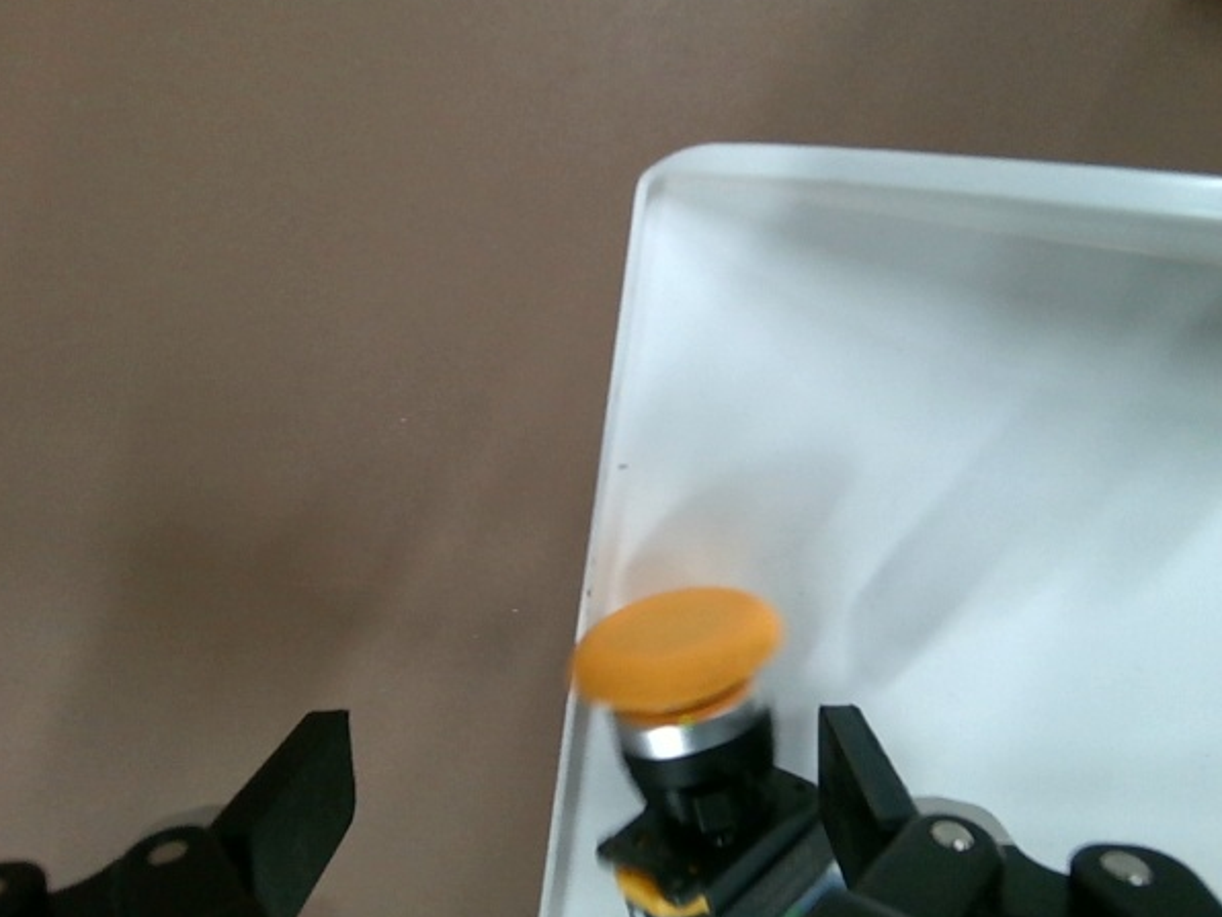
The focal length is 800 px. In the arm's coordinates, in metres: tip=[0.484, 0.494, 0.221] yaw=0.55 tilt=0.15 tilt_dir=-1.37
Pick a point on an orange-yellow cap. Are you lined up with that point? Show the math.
Orange-yellow cap: at (679, 649)
Where the gripper would land: (586, 705)
Offset right in the image ≈ 0.020 m
Offset up in the image ≈ 0.019 m
Image right, in the arm's axes = (cos(yaw), sin(yaw)) = (cos(0.55), sin(0.55)) = (0.853, 0.523)
Image up, in the arm's axes = (-sin(yaw), cos(yaw)) = (-0.523, 0.853)
Move = offset right * image right + offset up * image up = 0.020 * (0.853, 0.523) + 0.019 * (-0.523, 0.853) = (0.007, 0.027) m
Target = tip + move = (0.484, 0.494) + (0.007, 0.027) = (0.491, 0.521) m
Length of the move = sqrt(0.007^2 + 0.027^2) = 0.028 m
Lined up (within 0.02 m)? 0.028 >= 0.02, so no
